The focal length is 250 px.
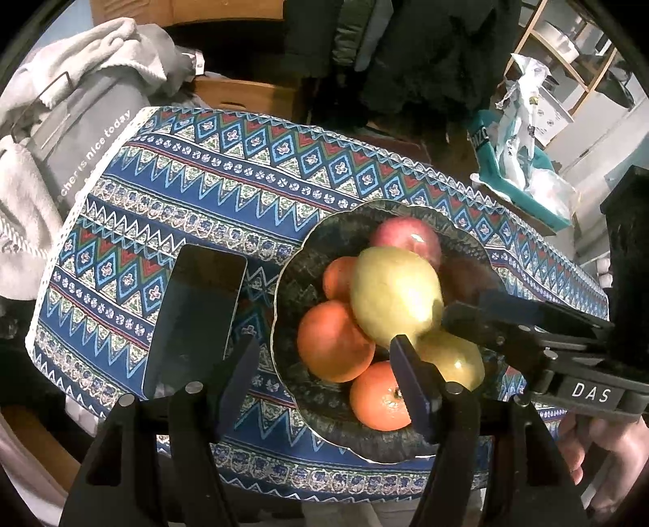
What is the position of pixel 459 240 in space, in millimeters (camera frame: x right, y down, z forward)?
(146, -35, 238)

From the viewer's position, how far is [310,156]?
27.5 cm

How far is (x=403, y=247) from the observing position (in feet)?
0.663

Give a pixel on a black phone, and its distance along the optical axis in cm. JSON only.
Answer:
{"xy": [199, 320], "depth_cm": 20.5}

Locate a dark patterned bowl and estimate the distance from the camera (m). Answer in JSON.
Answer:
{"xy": [292, 280], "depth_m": 0.209}

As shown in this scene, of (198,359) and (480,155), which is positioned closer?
(198,359)

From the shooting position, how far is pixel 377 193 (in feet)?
0.926

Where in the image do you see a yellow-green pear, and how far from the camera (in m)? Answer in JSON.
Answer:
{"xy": [454, 357], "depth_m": 0.146}

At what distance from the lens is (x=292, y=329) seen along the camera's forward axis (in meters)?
0.199

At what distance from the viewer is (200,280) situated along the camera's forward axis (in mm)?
218

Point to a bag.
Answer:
(77, 118)

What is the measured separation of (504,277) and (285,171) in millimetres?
301

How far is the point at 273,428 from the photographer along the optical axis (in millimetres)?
183

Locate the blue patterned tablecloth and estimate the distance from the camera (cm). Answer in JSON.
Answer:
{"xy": [227, 178], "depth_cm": 25.6}

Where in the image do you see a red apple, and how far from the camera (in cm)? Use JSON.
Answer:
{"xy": [408, 239], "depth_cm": 20.2}

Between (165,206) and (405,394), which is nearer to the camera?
(405,394)

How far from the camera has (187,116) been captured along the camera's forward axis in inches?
9.81

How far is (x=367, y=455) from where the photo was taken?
15.5cm

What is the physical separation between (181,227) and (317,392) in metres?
0.216

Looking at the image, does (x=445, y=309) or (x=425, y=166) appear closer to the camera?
(x=445, y=309)

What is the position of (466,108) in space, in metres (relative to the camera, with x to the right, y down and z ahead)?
(0.322, -0.369, 0.399)

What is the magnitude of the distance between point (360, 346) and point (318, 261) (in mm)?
86

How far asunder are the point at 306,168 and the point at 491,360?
0.969ft
